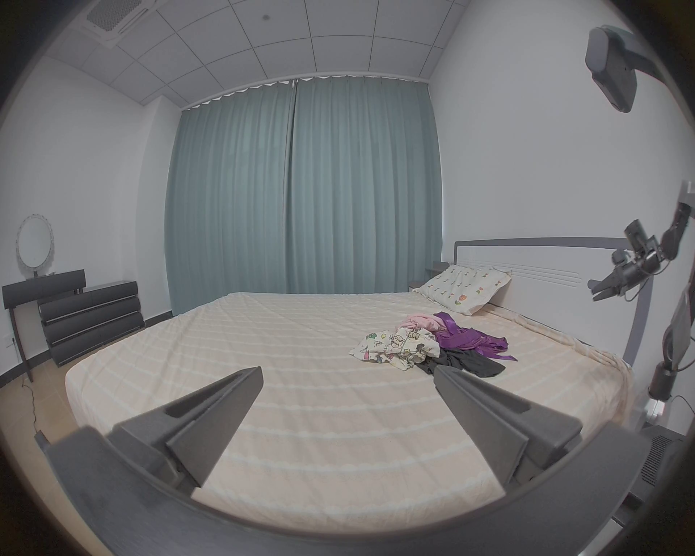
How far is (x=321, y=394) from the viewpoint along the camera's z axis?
0.437 m

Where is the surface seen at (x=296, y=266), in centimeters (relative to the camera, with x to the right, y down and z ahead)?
(-51.1, -11.2, 187.2)

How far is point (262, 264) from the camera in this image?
1.874 meters

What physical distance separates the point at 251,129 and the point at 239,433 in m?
2.588

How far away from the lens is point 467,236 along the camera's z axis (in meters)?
1.383

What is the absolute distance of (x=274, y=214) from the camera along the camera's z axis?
1.801 meters

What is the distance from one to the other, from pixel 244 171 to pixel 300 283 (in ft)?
4.606

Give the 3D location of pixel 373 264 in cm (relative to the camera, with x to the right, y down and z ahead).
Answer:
(26.7, -13.8, 189.0)

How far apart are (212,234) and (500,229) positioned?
2673 mm

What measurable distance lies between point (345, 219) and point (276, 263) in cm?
83.3

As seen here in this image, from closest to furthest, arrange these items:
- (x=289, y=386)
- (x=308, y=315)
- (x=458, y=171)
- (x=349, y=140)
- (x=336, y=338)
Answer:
1. (x=289, y=386)
2. (x=336, y=338)
3. (x=308, y=315)
4. (x=458, y=171)
5. (x=349, y=140)

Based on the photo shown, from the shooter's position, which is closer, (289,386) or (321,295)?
(289,386)

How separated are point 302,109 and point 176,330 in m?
2.356

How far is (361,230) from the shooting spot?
183.7 centimetres

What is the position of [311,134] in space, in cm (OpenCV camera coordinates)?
(-38.1, -152.2, 168.2)

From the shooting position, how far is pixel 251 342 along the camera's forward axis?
2.283 ft

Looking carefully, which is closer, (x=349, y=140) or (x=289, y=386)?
(x=289, y=386)

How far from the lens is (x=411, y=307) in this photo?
115.7 cm

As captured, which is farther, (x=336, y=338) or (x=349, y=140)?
(x=349, y=140)

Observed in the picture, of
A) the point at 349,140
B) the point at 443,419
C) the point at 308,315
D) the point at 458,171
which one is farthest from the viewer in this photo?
the point at 349,140

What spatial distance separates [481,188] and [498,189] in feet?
0.638

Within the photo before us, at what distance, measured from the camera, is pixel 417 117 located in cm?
163.5

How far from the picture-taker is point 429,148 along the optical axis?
5.544 ft
